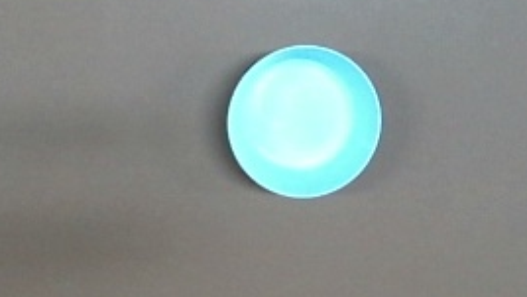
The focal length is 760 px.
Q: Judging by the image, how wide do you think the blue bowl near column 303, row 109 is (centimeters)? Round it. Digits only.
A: 12
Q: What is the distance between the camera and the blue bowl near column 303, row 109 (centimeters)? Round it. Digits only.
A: 62
